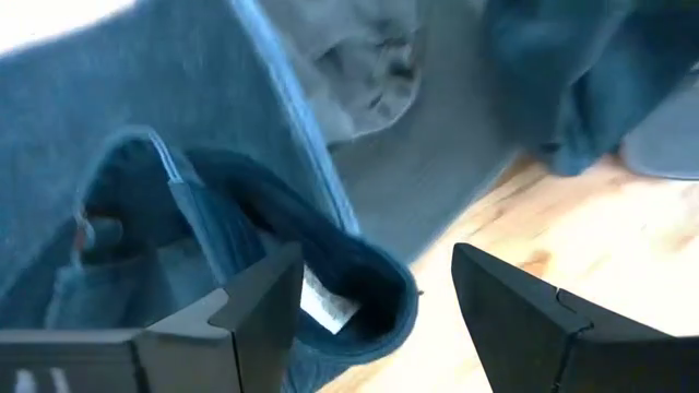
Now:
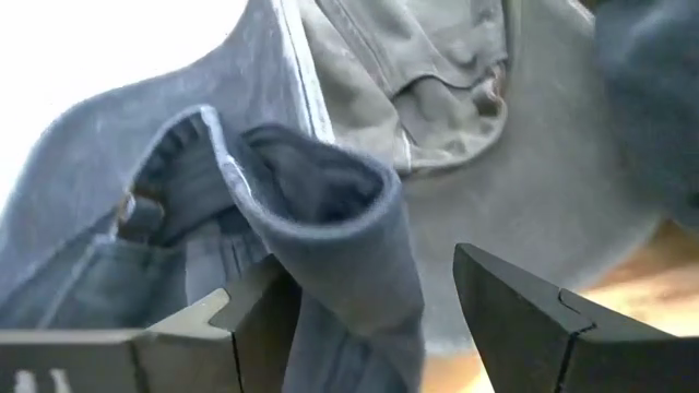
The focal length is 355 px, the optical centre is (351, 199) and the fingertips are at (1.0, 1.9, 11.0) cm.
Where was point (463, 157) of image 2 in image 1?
[390, 119]
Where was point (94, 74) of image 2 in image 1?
out of view
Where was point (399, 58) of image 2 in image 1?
[317, 22]
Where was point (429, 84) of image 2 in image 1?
[348, 47]
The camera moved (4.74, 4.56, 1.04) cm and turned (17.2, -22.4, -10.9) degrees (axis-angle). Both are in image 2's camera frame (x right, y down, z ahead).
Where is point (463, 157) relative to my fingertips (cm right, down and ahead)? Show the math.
Same point in image 1: (390, 119)
Lens distortion: small
With the camera's turn undone = (390, 119) rotated by (-17.2, 22.4, 10.9) degrees = (549, 249)
Disparity in y = 249 − 157 = 92 px
Pixels from centre = 249 − 199 = 50 px
Depth = (focal length × move down − pixels from centre × move ahead) ÷ disparity = (355 × 4.56 − 50 × 1.04) ÷ 92 = (1618.8 − 52) ÷ 92 = 1566.8 ÷ 92 = 17.0 cm
Right of the camera = (x − centre x) × depth ÷ focal length = (463 − 351) × 17.0 ÷ 355 = 5.4 cm
Down from the camera = (y − centre y) × depth ÷ focal length = (157 − 199) × 17.0 ÷ 355 = -2.0 cm
From the fingertips = (right, down, depth) − fingertips = (5.4, -2.0, 17.0) − (1.0, 1.9, 11.0) = (4.4, -3.9, 6.0) cm
Would the fingertips close on that exact spot? no
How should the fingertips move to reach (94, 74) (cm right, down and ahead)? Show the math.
Same point in image 1: out of view, so can't triangulate
Estimated depth ≈ 23.4 cm
Right of the camera ≈ -17.2 cm
Down from the camera ≈ -8.4 cm
From the fingertips = (right, down, depth) − fingertips = (-17.2, -8.4, 23.4) − (1.0, 1.9, 11.0) = (-18.2, -10.3, 12.4) cm
Would the fingertips close on that exact spot? no
